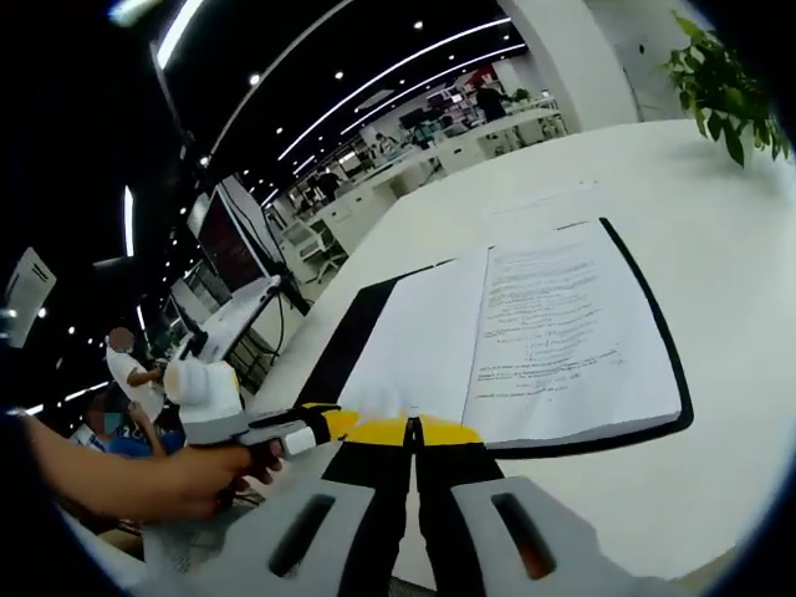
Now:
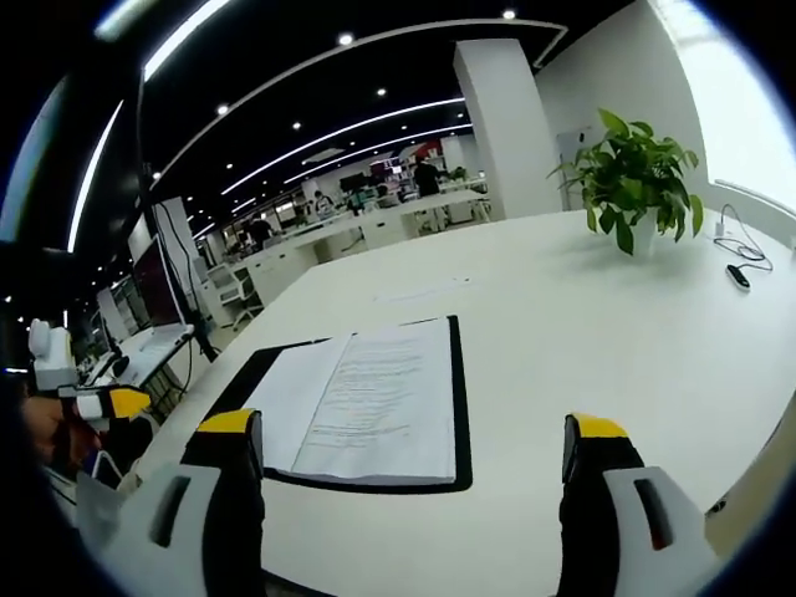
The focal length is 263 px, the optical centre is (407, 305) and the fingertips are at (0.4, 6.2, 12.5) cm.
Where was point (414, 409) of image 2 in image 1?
[615, 328]
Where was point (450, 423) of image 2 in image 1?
[661, 342]
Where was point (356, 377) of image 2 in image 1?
[519, 296]
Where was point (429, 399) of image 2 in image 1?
[628, 313]
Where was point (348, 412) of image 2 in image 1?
[525, 343]
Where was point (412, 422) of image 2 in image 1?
[618, 344]
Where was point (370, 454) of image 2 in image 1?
[576, 398]
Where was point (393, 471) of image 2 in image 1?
[617, 416]
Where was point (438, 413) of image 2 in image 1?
[644, 329]
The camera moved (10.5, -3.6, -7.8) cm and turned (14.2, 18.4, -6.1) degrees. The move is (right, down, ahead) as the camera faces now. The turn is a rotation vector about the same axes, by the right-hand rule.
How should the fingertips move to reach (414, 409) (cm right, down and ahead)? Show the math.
Same point in image 1: (615, 328)
Lens distortion: too large to triangulate
Depth by eye ≈ 28.8 cm
Right of the camera ≈ 0.8 cm
Down from the camera ≈ 12.1 cm
Offset = (right, down, depth) − fingertips = (0.8, 12.1, 28.8) − (0.4, 6.2, 12.5) = (0.4, 5.9, 16.3) cm
Between the fingers? no
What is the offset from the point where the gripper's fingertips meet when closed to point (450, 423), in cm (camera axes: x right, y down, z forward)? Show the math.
Same point in image 1: (661, 342)
Lens distortion: too large to triangulate
Depth by eye ≈ 25.8 cm
Right of the camera ≈ 4.6 cm
Down from the camera ≈ 12.6 cm
Offset = (right, down, depth) − fingertips = (4.6, 12.6, 25.8) − (0.4, 6.2, 12.5) = (4.2, 6.4, 13.3) cm
Between the fingers? no
